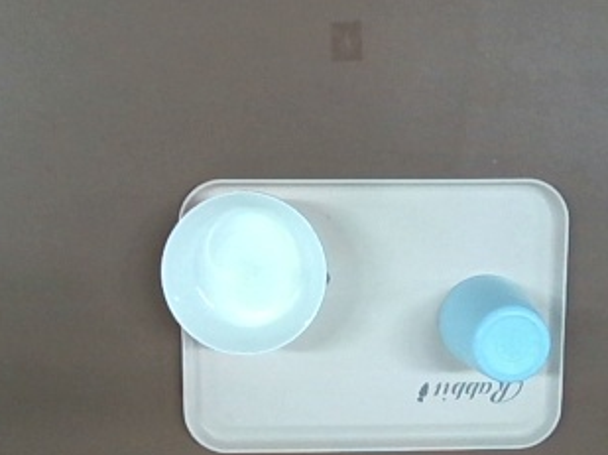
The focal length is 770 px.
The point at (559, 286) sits 60.7 centimetres from the camera.
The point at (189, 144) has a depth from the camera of 59.4 centimetres.
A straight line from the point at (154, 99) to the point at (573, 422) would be 42.6 centimetres long.
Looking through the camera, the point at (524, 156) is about 60.0 centimetres away.
